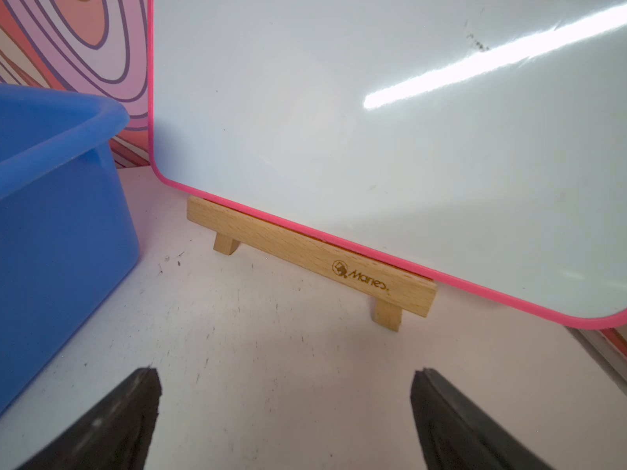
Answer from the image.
Determine the distance from the small wooden easel near (314,252) to pixel (336,138). I need it in centimeters. Return JSON.
Answer: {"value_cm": 7.3}
what depth is the small wooden easel near (314,252) at
I need it in centimeters. Return JSON.
Answer: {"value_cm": 18.3}
Give me the depth of pixel (23,270). I need it in centimeters. Return JSON.
Answer: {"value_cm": 13.7}
